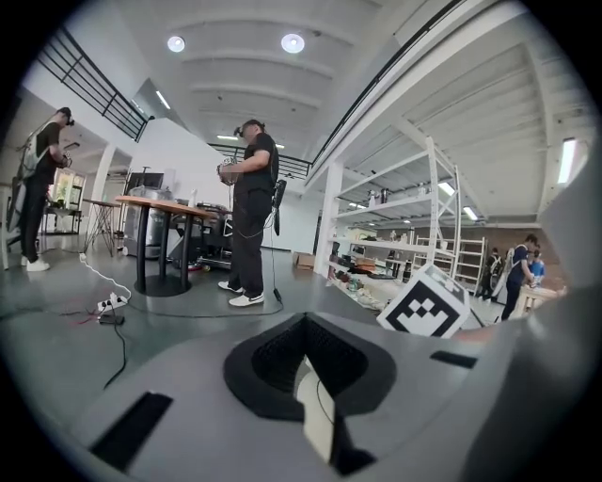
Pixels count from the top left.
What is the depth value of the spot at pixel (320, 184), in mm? 4148 mm
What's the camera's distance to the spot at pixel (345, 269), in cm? 192.9 cm
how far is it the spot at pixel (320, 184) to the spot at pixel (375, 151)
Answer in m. 1.993 m
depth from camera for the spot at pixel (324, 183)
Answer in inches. 155.6 in
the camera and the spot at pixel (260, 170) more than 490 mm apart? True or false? True
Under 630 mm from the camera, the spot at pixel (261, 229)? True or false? False
